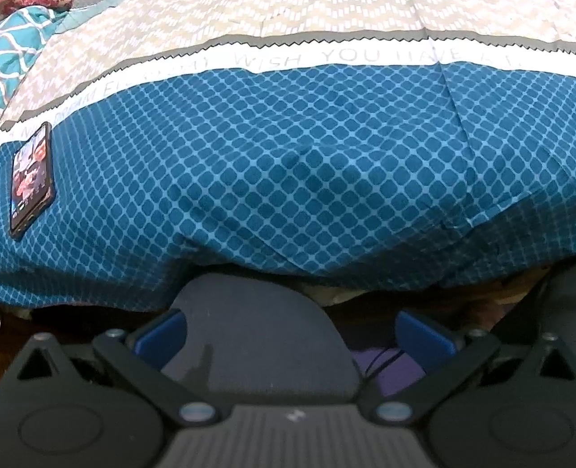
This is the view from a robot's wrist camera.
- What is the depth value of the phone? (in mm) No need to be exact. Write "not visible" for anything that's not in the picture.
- I'd estimate 277 mm.
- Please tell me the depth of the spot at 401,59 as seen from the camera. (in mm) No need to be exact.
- The depth is 243 mm.
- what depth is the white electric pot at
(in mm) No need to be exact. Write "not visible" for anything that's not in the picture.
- not visible
